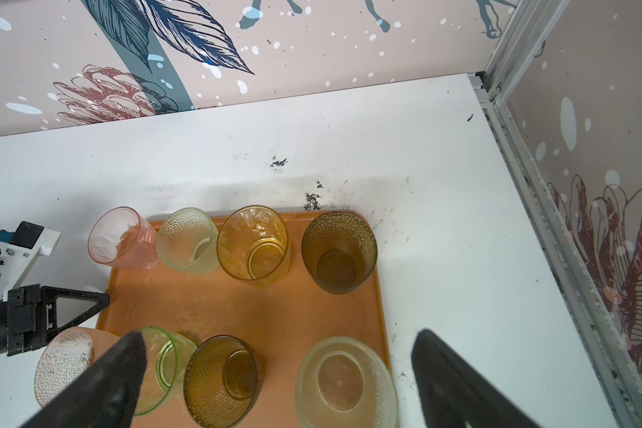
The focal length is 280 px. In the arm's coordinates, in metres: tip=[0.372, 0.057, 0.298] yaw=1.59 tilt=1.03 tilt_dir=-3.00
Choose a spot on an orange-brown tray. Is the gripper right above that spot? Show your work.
Orange-brown tray: at (285, 316)
Where the gripper would land: (324, 361)
Offset right in the picture: about -0.046 m
Offset up in the picture: about 0.047 m
Picture right, in the arm's axes = (cos(yaw), sin(yaw)) = (cos(1.59), sin(1.59)) = (-0.019, 1.000)
Picture up, in the arm's axes = (-sin(yaw), cos(yaw)) = (-1.000, -0.019)
Move = offset right * picture right + offset up * picture up = -0.046 * (-0.019, 1.000) + 0.047 * (-1.000, -0.019) = (-0.046, -0.047) m
New position = tip + move = (0.372, 0.057) + (-0.046, -0.047) = (0.326, 0.010) m
Distance to move = sqrt((-0.046)^2 + (-0.047)^2) = 0.066 m
Lined up (within 0.02 m)? 0.066 >= 0.02, so no
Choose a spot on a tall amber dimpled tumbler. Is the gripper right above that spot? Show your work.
Tall amber dimpled tumbler: at (254, 248)
Where the gripper would land: (324, 361)
Offset right in the picture: about -0.083 m
Offset up in the picture: about 0.125 m
Picture right, in the arm's axes = (cos(yaw), sin(yaw)) = (cos(1.59), sin(1.59)) = (-0.019, 1.000)
Picture up, in the arm's axes = (-sin(yaw), cos(yaw)) = (-1.000, -0.019)
Move = offset right * picture right + offset up * picture up = -0.083 * (-0.019, 1.000) + 0.125 * (-1.000, -0.019) = (-0.123, -0.085) m
New position = tip + move = (0.372, 0.057) + (-0.123, -0.085) = (0.249, -0.028) m
Distance to move = sqrt((-0.123)^2 + (-0.085)^2) = 0.150 m
Lined up (within 0.02 m)? 0.150 >= 0.02, so no
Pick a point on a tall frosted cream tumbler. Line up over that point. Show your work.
Tall frosted cream tumbler: at (187, 233)
Where the gripper would land: (324, 361)
Offset right in the picture: about -0.173 m
Offset up in the picture: about 0.143 m
Picture right, in the arm's axes = (cos(yaw), sin(yaw)) = (cos(1.59), sin(1.59)) = (-0.019, 1.000)
Picture up, in the arm's axes = (-sin(yaw), cos(yaw)) = (-1.000, -0.019)
Move = offset right * picture right + offset up * picture up = -0.173 * (-0.019, 1.000) + 0.143 * (-1.000, -0.019) = (-0.140, -0.176) m
New position = tip + move = (0.372, 0.057) + (-0.140, -0.176) = (0.232, -0.119) m
Distance to move = sqrt((-0.140)^2 + (-0.176)^2) = 0.225 m
Lined up before moving (within 0.02 m)? 0.225 >= 0.02, so no
